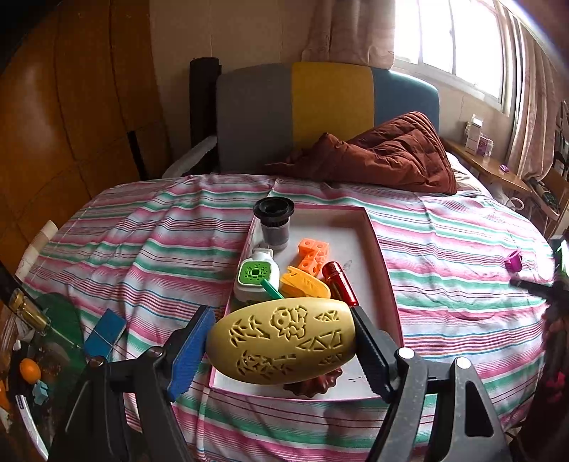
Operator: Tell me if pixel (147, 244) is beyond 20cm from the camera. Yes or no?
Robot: yes
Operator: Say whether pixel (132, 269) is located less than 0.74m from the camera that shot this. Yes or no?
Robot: yes
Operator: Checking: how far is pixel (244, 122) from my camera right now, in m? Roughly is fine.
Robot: 0.91m
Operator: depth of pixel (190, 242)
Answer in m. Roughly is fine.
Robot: 0.37m
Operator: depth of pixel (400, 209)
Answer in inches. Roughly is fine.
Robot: 16in
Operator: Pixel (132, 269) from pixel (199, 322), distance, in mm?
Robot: 299mm
